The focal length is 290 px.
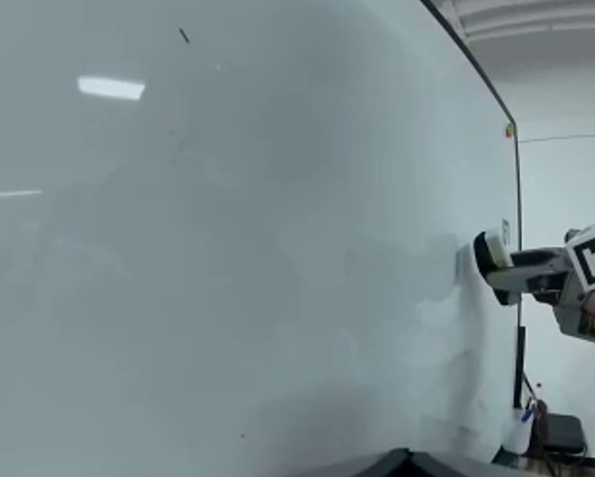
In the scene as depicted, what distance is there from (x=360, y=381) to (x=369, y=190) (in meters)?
0.177

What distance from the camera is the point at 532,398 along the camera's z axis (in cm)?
115.5

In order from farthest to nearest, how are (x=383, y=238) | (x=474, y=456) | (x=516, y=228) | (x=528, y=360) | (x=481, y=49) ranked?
1. (x=481, y=49)
2. (x=528, y=360)
3. (x=516, y=228)
4. (x=474, y=456)
5. (x=383, y=238)

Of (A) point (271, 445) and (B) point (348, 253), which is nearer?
(A) point (271, 445)

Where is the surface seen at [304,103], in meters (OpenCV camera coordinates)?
(0.001, -0.106, 0.233)

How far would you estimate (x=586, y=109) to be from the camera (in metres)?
1.231

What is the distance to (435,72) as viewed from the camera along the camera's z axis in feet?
1.245

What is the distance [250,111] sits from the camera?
8.07 inches

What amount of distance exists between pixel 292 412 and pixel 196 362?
0.270 feet

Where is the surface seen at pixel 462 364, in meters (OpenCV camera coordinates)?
(0.248, 0.190, 0.368)

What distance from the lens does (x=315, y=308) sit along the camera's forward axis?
220 mm

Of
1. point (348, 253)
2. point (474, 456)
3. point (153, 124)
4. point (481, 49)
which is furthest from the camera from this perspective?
point (481, 49)

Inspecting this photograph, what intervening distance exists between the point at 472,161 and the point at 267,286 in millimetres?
422

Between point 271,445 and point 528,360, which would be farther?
point 528,360

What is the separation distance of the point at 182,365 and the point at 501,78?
7.953ft

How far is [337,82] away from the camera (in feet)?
0.840

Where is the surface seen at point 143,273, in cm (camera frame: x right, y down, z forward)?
(-8.2, 1.5, 15.7)

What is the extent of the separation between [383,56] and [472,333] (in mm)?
413

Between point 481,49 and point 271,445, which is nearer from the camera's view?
point 271,445

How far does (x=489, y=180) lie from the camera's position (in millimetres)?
489

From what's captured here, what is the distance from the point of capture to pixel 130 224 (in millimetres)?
156

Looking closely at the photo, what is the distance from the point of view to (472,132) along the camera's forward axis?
44.8 centimetres

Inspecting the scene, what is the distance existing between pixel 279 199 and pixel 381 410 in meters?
0.219
